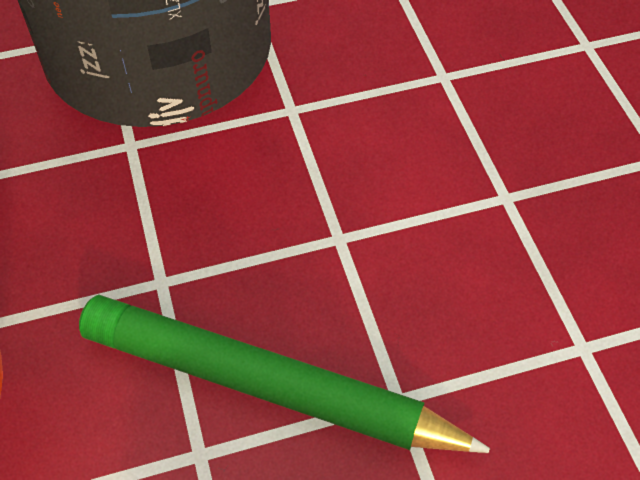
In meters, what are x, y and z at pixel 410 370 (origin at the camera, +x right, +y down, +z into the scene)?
(0.023, 0.034, 0.226)

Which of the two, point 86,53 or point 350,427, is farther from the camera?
point 86,53

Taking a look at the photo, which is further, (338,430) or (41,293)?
(41,293)

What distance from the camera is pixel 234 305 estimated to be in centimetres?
23.7

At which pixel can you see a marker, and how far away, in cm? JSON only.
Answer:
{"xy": [271, 377], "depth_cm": 21.3}

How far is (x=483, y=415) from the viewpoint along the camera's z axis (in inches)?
8.63

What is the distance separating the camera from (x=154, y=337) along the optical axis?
21.9 centimetres

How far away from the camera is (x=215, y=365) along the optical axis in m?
0.21

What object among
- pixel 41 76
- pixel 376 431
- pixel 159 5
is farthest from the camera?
pixel 41 76

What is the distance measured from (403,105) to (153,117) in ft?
0.26

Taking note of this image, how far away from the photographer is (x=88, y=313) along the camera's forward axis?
0.730 ft

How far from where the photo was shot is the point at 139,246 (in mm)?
248

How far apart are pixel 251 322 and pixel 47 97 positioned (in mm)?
108

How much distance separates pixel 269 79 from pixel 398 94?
42 millimetres

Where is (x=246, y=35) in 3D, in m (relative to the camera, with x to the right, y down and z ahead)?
(-0.022, -0.061, 0.258)

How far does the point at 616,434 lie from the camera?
0.710ft

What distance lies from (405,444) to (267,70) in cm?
13.7

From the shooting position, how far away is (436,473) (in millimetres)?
211
